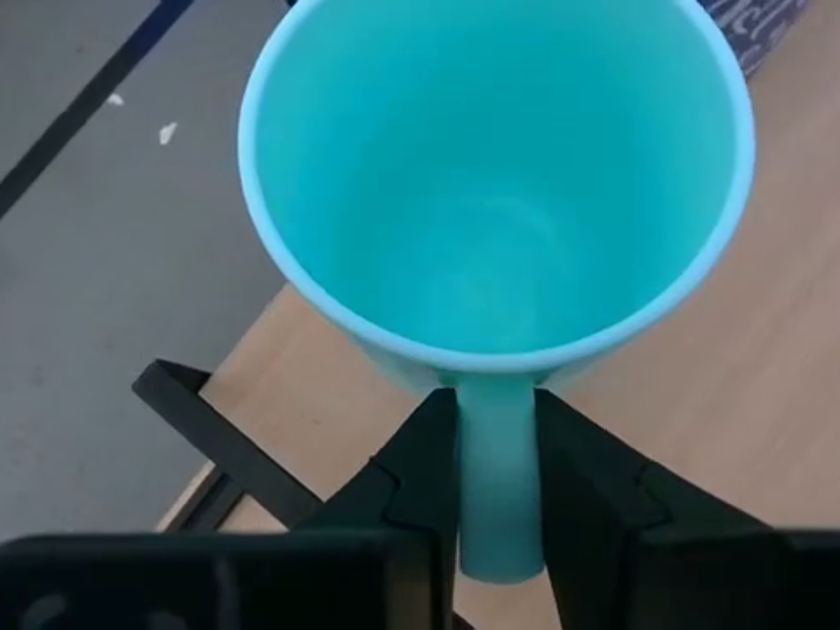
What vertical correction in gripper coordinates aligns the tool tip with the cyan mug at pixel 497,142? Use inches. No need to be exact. 2 up
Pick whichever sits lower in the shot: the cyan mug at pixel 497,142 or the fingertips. the fingertips
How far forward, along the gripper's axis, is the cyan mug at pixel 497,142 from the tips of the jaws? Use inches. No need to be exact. 2
